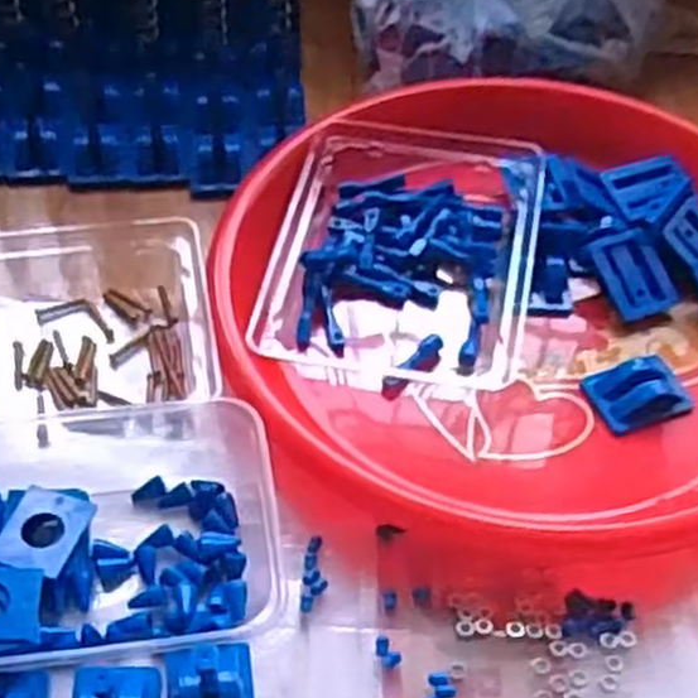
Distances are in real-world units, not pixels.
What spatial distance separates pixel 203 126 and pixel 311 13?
0.499 feet

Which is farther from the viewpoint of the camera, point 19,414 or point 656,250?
point 656,250

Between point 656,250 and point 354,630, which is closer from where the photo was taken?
point 354,630

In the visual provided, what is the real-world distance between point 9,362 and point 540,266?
0.886 feet

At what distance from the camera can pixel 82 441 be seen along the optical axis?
1.488 ft

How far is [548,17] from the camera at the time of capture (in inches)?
24.51

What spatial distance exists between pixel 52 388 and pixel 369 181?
0.21 meters

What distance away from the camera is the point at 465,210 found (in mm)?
543

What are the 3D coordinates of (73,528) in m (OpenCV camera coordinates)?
(-0.117, 0.076, 0.410)

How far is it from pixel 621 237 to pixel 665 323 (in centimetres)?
5.0

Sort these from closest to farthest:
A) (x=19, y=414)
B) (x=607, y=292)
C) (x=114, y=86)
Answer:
(x=19, y=414)
(x=607, y=292)
(x=114, y=86)

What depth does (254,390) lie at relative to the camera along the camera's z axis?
17.24 inches

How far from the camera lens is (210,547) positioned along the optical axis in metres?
0.41

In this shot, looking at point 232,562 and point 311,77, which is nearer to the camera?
point 232,562

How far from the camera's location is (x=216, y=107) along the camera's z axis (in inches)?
23.10

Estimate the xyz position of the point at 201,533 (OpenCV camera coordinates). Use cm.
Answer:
(-6.3, 7.9, 41.5)

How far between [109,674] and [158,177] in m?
0.31

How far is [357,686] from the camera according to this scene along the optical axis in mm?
380

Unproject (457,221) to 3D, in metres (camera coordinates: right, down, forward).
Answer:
(0.056, -0.066, 0.539)

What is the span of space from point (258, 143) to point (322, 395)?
0.18 meters

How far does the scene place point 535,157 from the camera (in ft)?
1.80

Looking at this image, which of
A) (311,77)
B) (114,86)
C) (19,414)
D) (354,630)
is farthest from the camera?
(311,77)

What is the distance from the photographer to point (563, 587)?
0.41 meters
